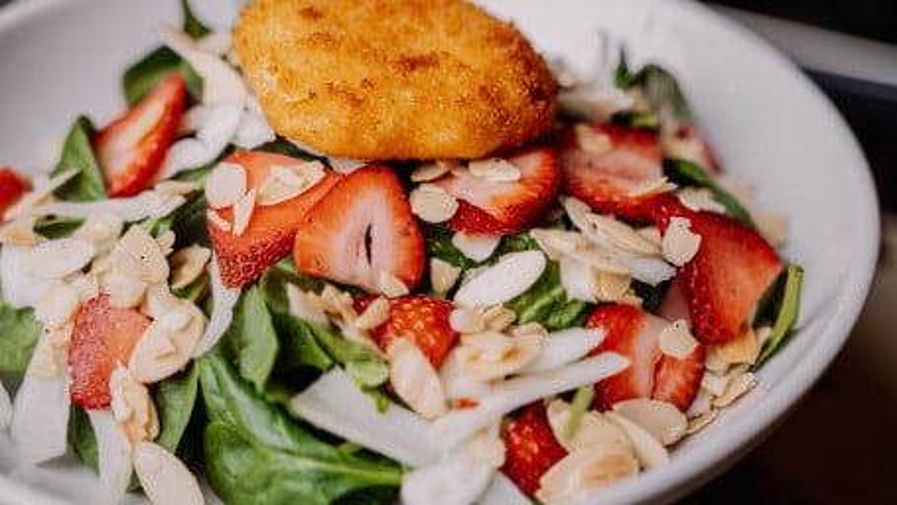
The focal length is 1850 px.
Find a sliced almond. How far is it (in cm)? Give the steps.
Location: (414, 379)
Endpoints: (393, 340), (436, 417)
Apparent size = √((436 − 393)² + (417 − 340)²) = 88 px
Physical size ≈ 1.7 cm
Distance from the camera = focal length × physical size ÷ apparent size = 1850 × 1.7 ÷ 88 = 35.7 cm
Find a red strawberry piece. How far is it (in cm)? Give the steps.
Location: (263, 221)
Endpoints: (225, 285), (296, 158)
Apparent size = √((296 − 225)² + (285 − 158)²) = 145 px
Physical size ≈ 2.9 cm
Distance from the camera = focal length × physical size ÷ apparent size = 1850 × 2.9 ÷ 145 = 37.0 cm
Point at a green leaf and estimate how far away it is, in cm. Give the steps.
Location: (253, 338)
Endpoints: (249, 288), (259, 391)
Apparent size = √((259 − 249)² + (391 − 288)²) = 103 px
Physical size ≈ 2.0 cm
Distance from the camera = focal length × physical size ÷ apparent size = 1850 × 2.0 ÷ 103 = 35.9 cm
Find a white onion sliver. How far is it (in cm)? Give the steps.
Location: (523, 395)
Endpoints: (430, 434), (621, 356)
Apparent size = √((621 − 430)² + (434 − 356)²) = 206 px
Physical size ≈ 4.0 cm
Distance from the camera = focal length × physical size ÷ apparent size = 1850 × 4.0 ÷ 206 = 35.9 cm
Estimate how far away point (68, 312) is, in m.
0.38
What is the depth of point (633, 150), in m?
0.42
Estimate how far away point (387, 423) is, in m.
0.35
